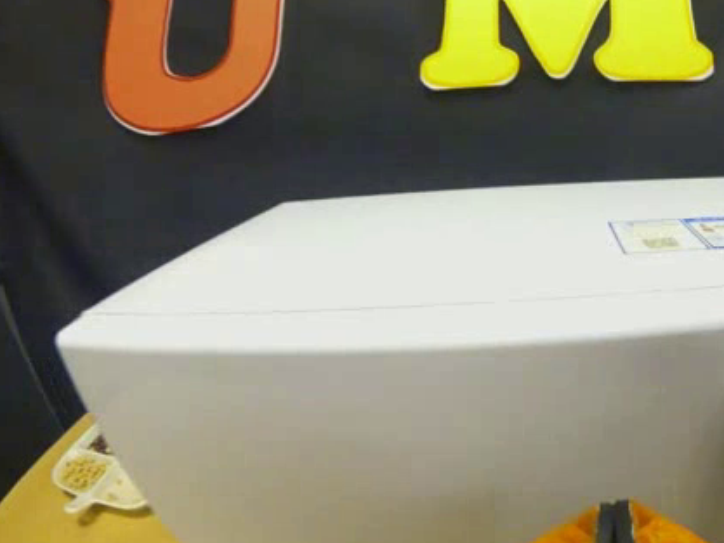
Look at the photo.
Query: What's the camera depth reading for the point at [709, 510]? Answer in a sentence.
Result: The point at [709, 510] has a depth from the camera of 18.2 cm.
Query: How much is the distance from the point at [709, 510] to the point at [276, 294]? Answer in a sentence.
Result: In the real scene, the point at [709, 510] and the point at [276, 294] are separated by 21.3 cm, point to point.
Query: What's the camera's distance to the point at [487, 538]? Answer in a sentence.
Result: In this image, the depth of the point at [487, 538] is roughly 21.5 cm.
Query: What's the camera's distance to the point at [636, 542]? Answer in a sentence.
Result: The z-distance from the camera to the point at [636, 542] is 10.3 cm.
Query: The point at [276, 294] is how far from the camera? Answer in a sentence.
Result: The distance between the lens and the point at [276, 294] is 24.0 cm.
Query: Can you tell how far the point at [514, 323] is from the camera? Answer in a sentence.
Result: The depth of the point at [514, 323] is 17.7 cm.
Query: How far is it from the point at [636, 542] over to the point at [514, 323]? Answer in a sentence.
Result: As the crow flies, the point at [636, 542] to the point at [514, 323] is 9.1 cm.
